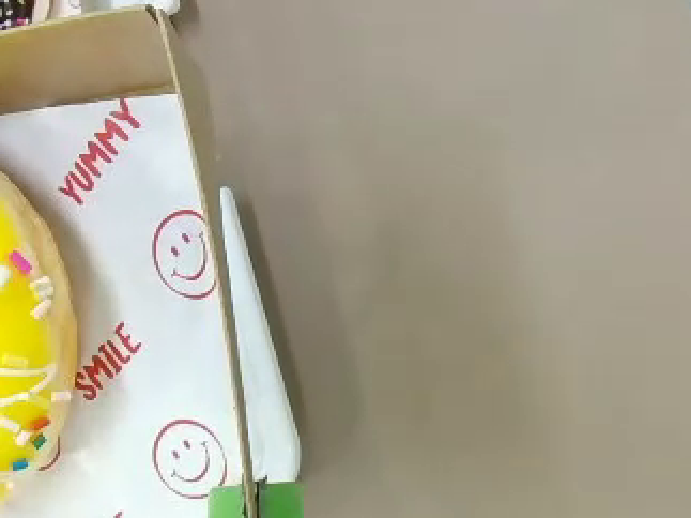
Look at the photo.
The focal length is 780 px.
pixel (x=123, y=275) vs pixel (x=401, y=330) nearer	Pixel (x=123, y=275)
pixel (x=461, y=28) depth estimate	37.4 cm
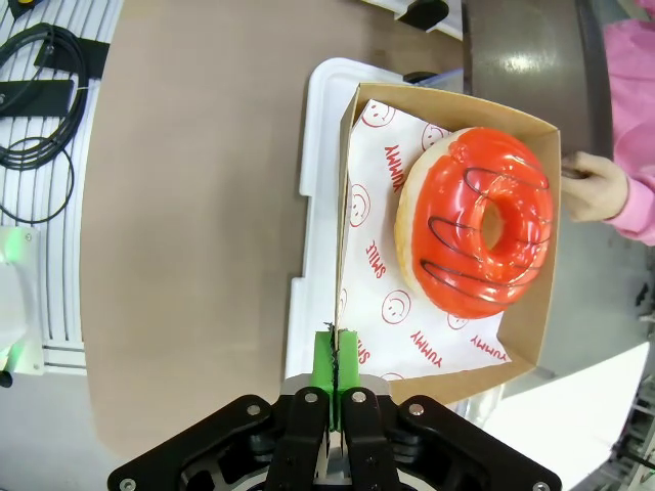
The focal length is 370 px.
pixel (x=98, y=201) depth estimate	36.0 cm
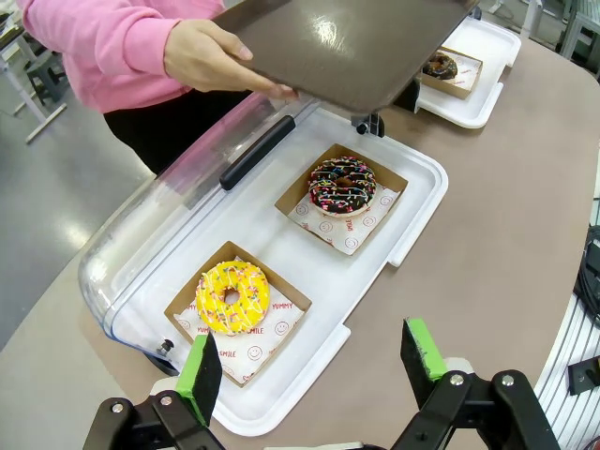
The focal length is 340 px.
the chocolate sprinkle donut @ (x=343, y=184) depth estimate	45.5 cm
